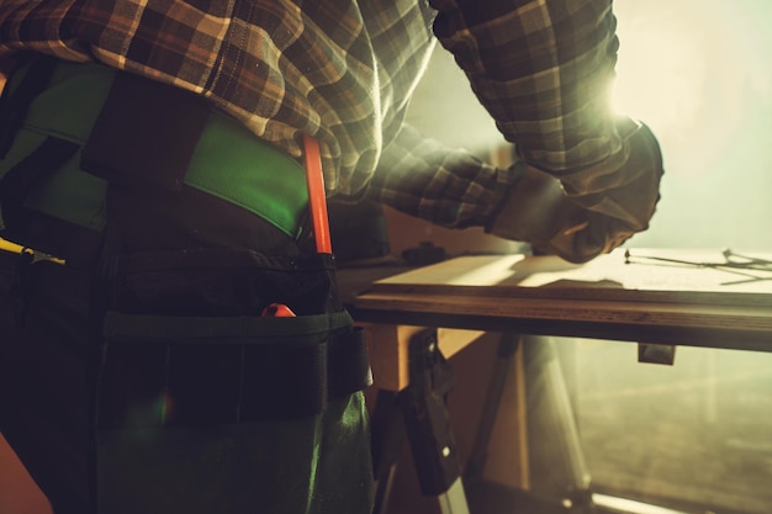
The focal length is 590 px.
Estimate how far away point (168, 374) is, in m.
0.530
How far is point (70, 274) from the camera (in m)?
0.574
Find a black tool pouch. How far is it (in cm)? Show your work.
Pixel: (218, 376)
Edge pixels: (98, 482), (332, 270)
Apparent size = sqrt((332 - 98)^2 + (482 - 270)^2) = 316 px
Physical size: about 28.7 cm
Depth = focal length * physical size / apparent size = 590 * 28.7 / 316 = 53.6 cm
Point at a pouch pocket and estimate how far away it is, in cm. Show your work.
Pixel: (225, 367)
Edge pixels: (99, 377), (365, 358)
Apparent size = sqrt((365 - 99)^2 + (377 - 358)^2) = 267 px
Physical size: about 24.2 cm
Depth = focal length * physical size / apparent size = 590 * 24.2 / 267 = 53.5 cm
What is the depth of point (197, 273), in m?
0.540
